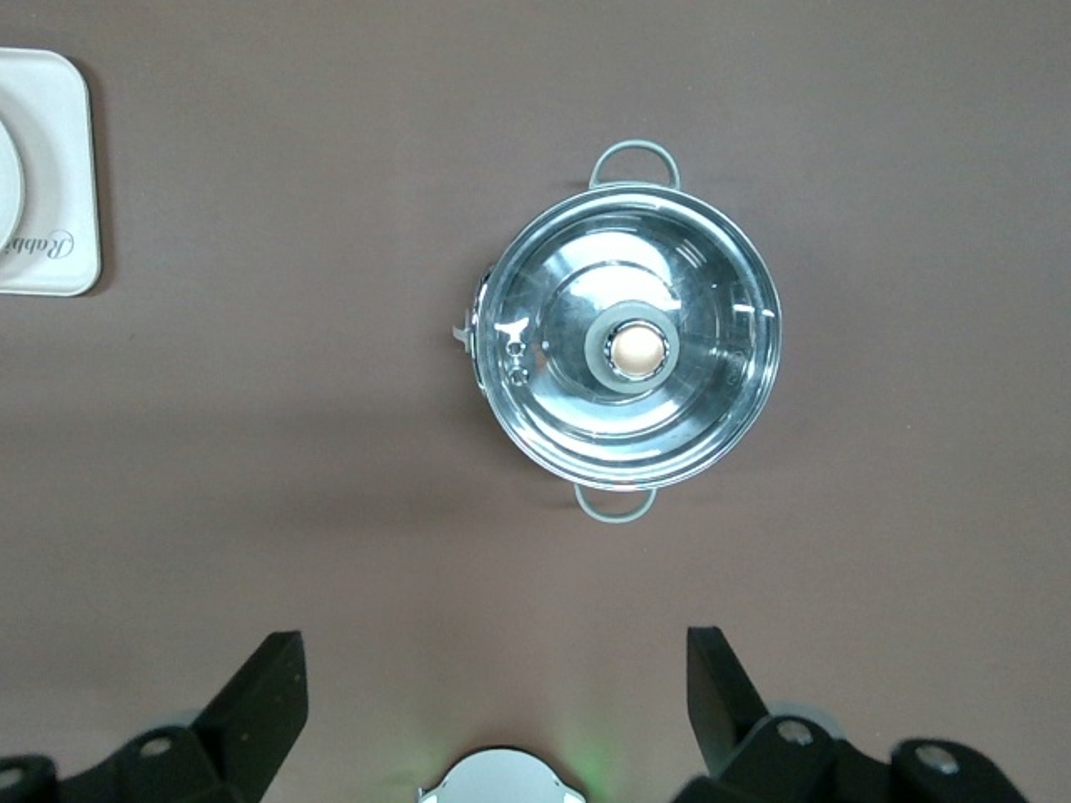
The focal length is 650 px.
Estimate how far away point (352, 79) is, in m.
0.599
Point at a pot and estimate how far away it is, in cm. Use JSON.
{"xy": [620, 333], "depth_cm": 46.4}
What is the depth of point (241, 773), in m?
0.117
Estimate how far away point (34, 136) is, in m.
0.605
